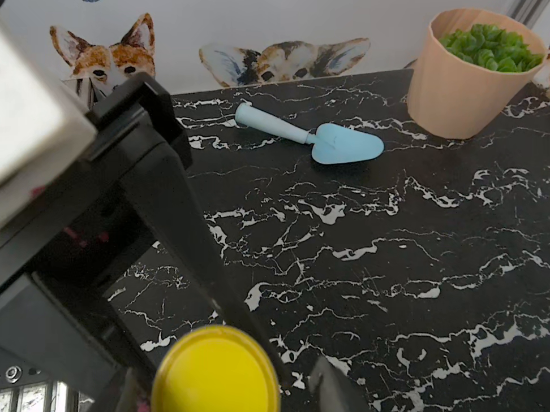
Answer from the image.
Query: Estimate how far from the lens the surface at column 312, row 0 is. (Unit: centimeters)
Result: ~54.8cm.
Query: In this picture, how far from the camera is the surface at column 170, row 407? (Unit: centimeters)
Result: ~8.7cm.
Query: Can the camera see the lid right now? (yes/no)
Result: Yes.
